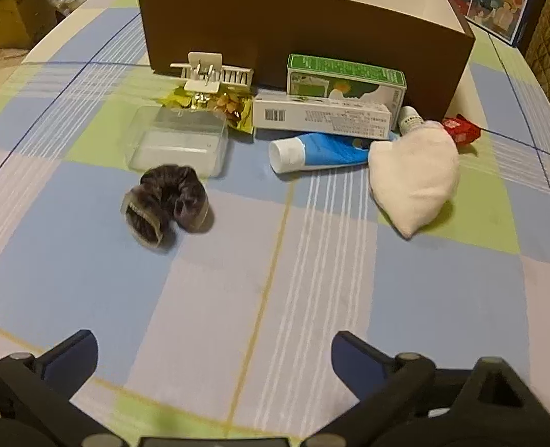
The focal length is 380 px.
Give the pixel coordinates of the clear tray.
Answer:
(178, 145)

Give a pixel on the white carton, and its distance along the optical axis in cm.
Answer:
[321,115], 32.5 cm

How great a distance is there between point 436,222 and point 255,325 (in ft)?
0.599

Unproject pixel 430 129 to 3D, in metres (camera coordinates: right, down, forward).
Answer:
(0.127, -0.075, 0.285)

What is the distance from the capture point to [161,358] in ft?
0.759

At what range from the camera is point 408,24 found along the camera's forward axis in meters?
0.303

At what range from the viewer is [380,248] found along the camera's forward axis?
0.975 ft

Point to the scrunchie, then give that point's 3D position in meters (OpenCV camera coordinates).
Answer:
(167, 209), at (-0.078, -0.011, 0.273)

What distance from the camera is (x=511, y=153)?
0.392 metres

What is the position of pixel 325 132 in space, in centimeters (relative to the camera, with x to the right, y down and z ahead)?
(4.6, -8.0, 33.3)

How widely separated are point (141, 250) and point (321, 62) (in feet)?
0.751

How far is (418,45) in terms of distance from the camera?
1.043 feet

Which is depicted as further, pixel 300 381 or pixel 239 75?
pixel 239 75

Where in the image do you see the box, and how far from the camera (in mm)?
(308, 20), 317 mm

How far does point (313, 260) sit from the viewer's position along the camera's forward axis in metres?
0.286

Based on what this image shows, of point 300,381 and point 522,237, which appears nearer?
point 300,381

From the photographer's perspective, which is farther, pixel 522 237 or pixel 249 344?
pixel 522 237

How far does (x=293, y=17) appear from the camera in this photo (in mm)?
316

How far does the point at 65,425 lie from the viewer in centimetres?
5.7

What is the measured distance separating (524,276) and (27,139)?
51.7 cm

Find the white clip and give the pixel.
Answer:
(211,71)

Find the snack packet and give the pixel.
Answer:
[221,104]

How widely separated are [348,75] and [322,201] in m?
0.117
